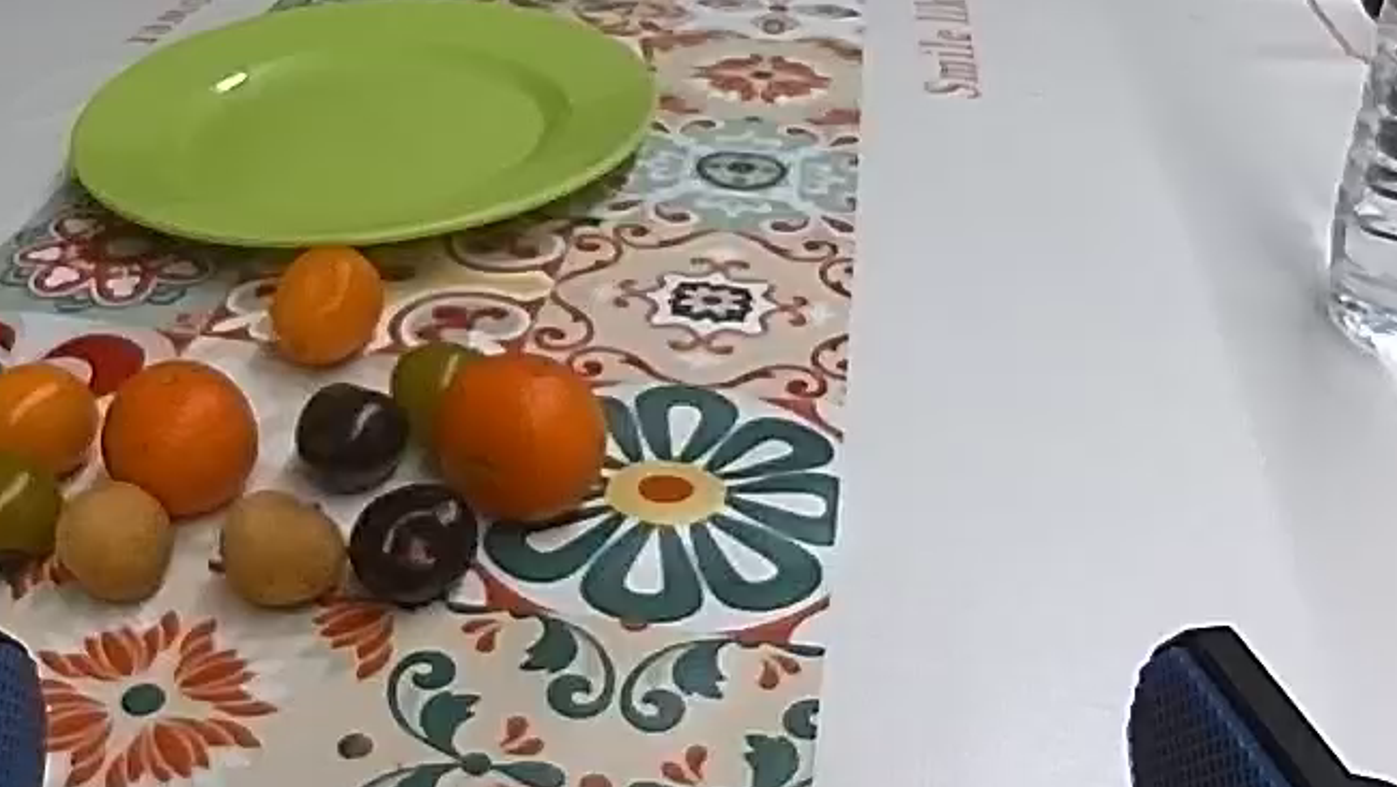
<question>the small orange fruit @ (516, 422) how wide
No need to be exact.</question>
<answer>4 cm</answer>
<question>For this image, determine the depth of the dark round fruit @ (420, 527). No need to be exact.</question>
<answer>29 cm</answer>
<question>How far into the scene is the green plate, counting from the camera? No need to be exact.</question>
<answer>51 cm</answer>
